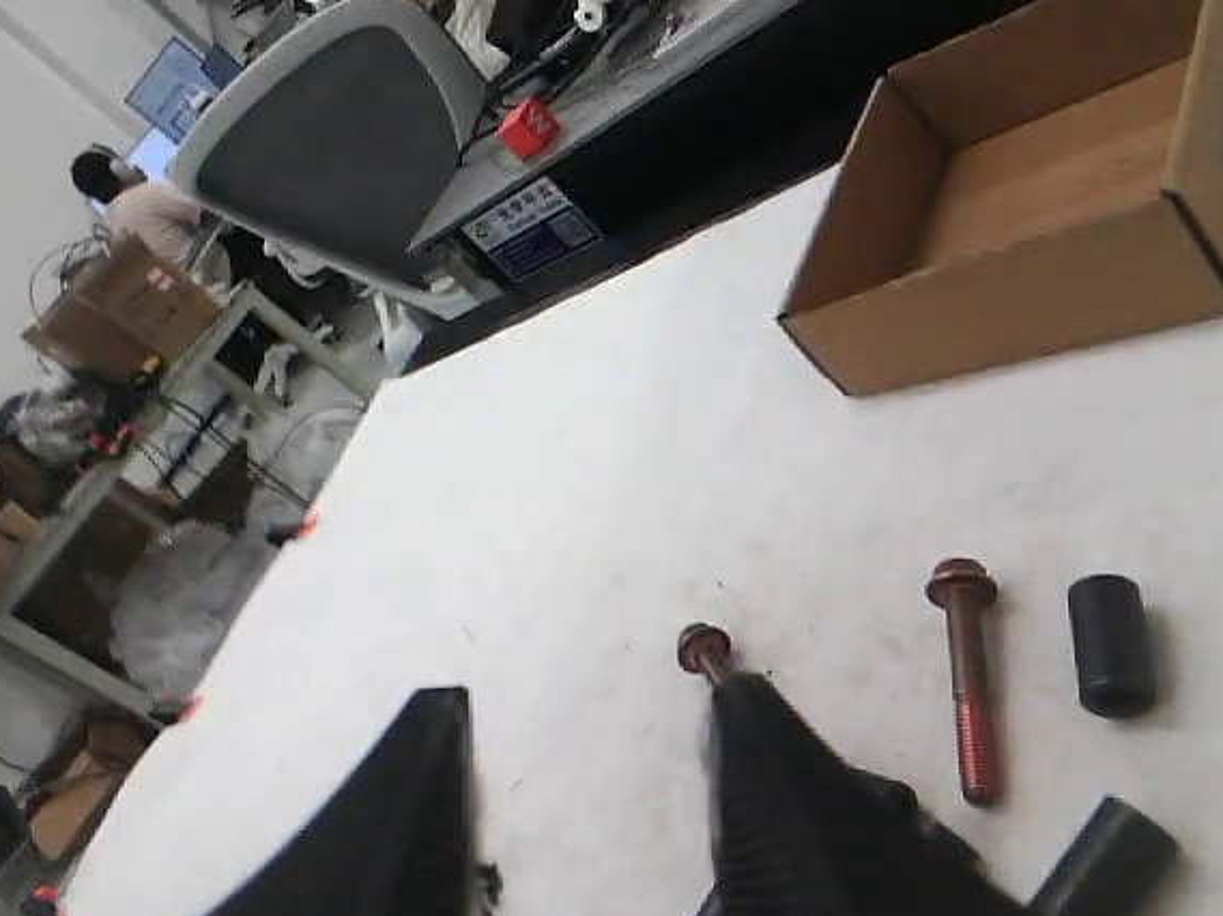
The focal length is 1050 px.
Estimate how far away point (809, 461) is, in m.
0.471
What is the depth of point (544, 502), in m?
0.660
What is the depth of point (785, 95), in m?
0.713
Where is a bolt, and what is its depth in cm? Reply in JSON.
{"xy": [963, 678], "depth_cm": 31.5}
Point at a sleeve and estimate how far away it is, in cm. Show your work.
Position in the image: (1110, 643)
Opposite edges: (1104, 575), (1120, 718)
Apparent span = sqrt((1120 - 1104)^2 + (718 - 575)^2) = 144 px
Real span: about 4.0 cm
Depth = focal length * real span / apparent span = 1050 * 4.0 / 144 = 29.2 cm
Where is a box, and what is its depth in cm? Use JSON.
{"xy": [1004, 278], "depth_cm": 37.4}
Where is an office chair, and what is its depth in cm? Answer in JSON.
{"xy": [327, 130], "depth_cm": 116.7}
